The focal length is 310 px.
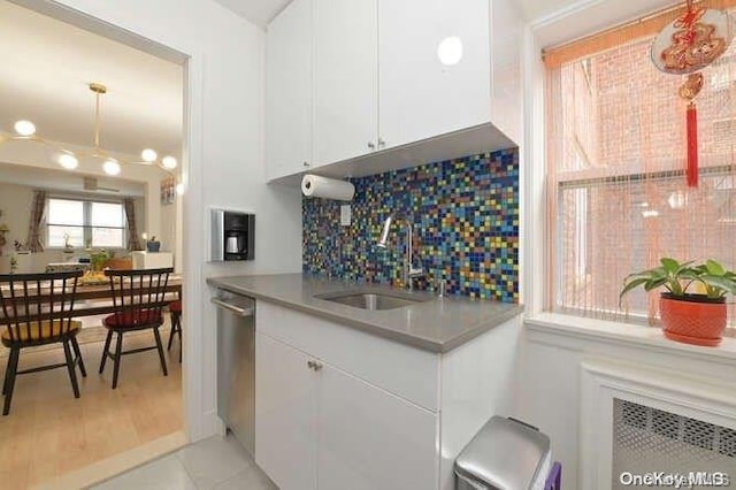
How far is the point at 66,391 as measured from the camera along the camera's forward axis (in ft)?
7.23

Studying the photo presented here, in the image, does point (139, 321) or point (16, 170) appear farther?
point (16, 170)

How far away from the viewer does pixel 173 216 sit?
5.11 metres

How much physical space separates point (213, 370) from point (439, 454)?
144cm

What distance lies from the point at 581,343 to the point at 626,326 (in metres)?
0.17

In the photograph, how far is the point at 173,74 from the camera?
8.79 ft

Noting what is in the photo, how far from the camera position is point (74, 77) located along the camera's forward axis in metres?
2.69

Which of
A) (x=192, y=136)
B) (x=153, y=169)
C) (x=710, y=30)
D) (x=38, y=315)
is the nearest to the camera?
(x=710, y=30)

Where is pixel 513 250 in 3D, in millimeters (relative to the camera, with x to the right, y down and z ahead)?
(574, 20, 1218)

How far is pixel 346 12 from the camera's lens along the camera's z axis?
1.37 m

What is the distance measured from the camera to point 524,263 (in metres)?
1.21

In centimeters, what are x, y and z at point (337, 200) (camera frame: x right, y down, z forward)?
(-19, -28, 195)

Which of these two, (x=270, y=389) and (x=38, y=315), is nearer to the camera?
(x=270, y=389)

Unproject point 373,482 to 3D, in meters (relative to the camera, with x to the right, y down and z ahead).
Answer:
(0.01, 0.66, 0.86)

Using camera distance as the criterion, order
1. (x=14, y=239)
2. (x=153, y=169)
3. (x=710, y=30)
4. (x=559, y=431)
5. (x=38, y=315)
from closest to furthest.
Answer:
(x=710, y=30) → (x=559, y=431) → (x=38, y=315) → (x=153, y=169) → (x=14, y=239)

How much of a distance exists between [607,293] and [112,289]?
3261 millimetres

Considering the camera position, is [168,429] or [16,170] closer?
[168,429]

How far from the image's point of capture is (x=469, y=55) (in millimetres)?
994

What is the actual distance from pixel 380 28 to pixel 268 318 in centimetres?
127

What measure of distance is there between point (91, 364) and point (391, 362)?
10.7 ft

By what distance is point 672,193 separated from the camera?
1044 millimetres

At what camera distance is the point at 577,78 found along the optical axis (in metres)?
1.25

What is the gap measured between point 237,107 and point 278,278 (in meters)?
1.05
